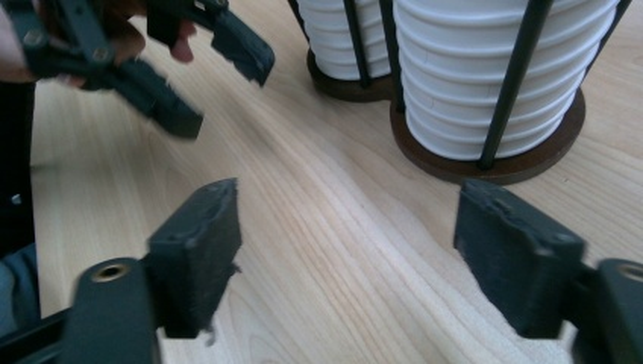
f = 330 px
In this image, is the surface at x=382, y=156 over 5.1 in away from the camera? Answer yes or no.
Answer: yes
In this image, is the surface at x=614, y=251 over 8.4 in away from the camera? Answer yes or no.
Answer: no
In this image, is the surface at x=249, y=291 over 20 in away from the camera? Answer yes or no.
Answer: no
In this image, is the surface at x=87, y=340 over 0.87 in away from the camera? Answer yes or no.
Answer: yes
